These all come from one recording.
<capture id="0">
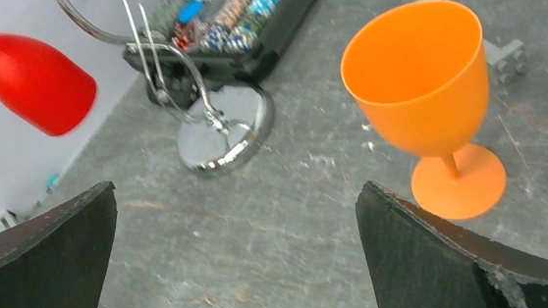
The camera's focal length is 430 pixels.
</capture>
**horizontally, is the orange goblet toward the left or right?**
right

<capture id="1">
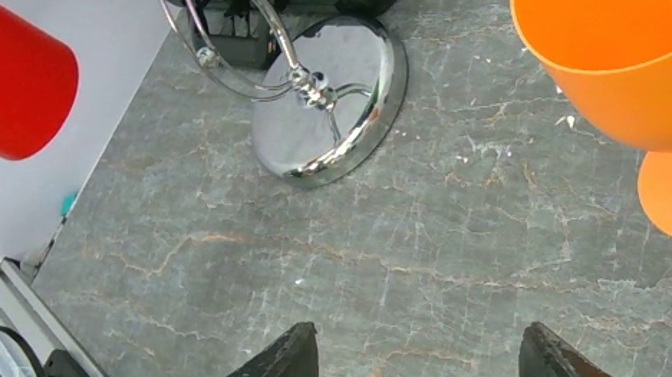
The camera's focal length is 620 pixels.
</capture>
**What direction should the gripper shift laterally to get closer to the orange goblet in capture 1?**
right

